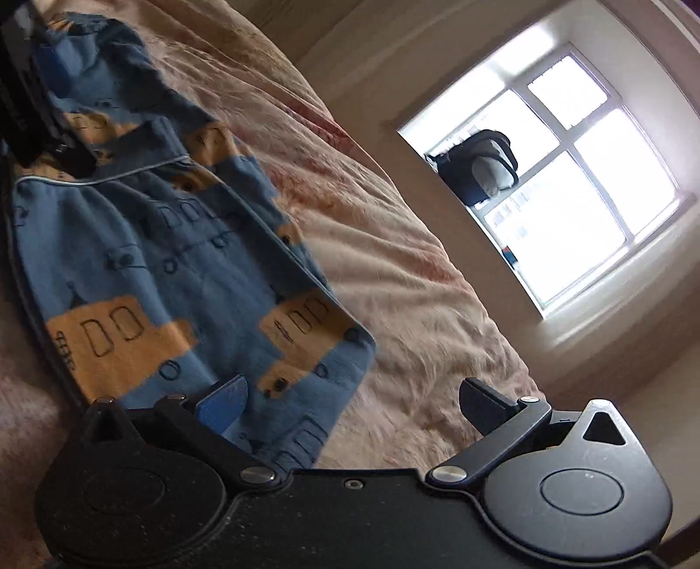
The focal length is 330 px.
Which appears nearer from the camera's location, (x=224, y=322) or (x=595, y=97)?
(x=224, y=322)

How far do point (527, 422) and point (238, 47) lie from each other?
0.58 metres

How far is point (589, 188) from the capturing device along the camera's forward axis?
178.6 centimetres

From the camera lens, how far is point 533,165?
192.1cm

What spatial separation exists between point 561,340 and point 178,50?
1.71 meters

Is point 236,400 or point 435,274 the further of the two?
point 435,274

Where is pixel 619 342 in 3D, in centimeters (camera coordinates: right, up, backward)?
(127.3, -19.2, -117.8)

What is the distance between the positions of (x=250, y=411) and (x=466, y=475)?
109 mm

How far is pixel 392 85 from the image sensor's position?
1.46m

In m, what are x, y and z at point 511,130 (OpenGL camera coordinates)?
(1.121, 1.226, -1.907)

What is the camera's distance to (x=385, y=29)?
1.25m

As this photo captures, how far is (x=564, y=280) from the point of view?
2.03 metres

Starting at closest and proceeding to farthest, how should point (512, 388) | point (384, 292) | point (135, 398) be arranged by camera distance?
point (135, 398) < point (384, 292) < point (512, 388)

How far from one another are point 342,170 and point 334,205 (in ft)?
0.30

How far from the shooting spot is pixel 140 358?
0.369 ft

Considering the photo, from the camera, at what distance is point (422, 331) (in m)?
0.31

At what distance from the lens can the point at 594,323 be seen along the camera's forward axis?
4.115ft

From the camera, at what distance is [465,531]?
0.137 feet

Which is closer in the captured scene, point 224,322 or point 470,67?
point 224,322

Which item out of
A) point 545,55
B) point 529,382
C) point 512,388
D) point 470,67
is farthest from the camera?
point 545,55

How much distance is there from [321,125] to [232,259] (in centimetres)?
33.0

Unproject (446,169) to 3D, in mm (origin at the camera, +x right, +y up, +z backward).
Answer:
(503, 720, -1622)

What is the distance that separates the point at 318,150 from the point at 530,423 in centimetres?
36.8
